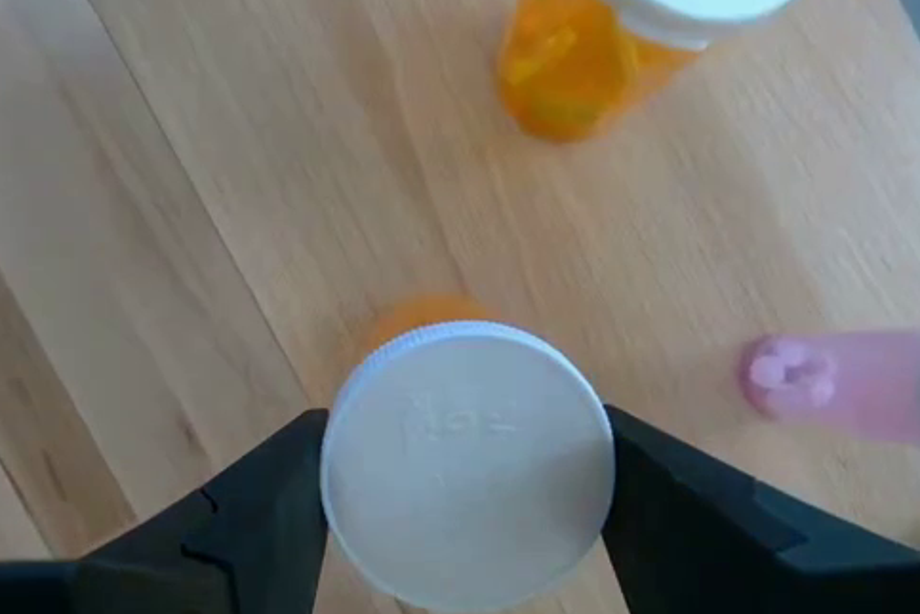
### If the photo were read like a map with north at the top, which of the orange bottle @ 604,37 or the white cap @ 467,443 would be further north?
the orange bottle

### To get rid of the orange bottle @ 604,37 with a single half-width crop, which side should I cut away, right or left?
right

